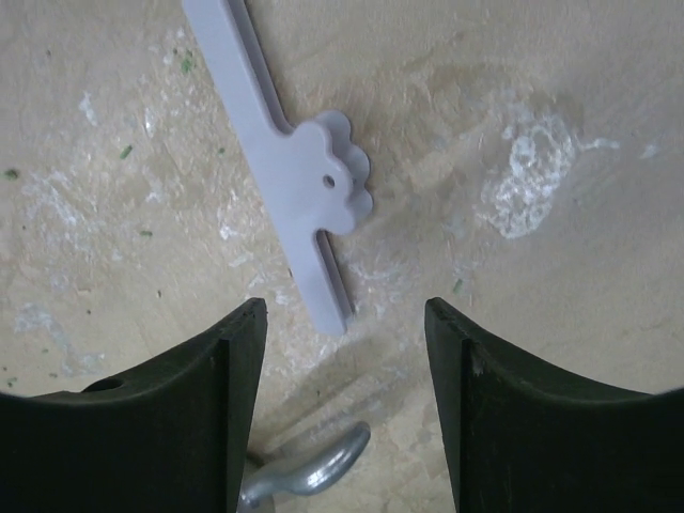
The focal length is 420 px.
What is the projected distance from the fingertips to the white clip along the approach direction? Answer: About 4.3 cm
Can you confirm the jaws are lined up with the white clip to within 1.5 cm? Reply YES or NO. Answer: NO
